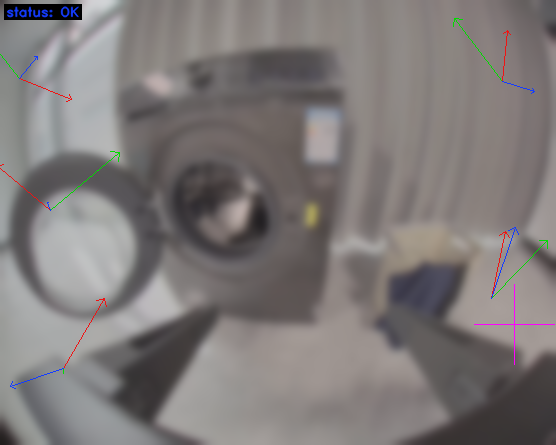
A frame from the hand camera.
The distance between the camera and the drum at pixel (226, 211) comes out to 80.6 cm.
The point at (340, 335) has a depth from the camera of 58.4 cm.
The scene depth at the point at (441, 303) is 38.8 cm.
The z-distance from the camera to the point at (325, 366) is 48.6 cm.
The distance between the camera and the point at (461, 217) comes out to 89.8 cm.
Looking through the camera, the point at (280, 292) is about 55.0 cm away.
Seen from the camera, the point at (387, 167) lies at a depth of 81.0 cm.
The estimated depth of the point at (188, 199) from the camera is 72.4 cm.
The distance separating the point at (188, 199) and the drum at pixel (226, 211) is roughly 17.5 cm.
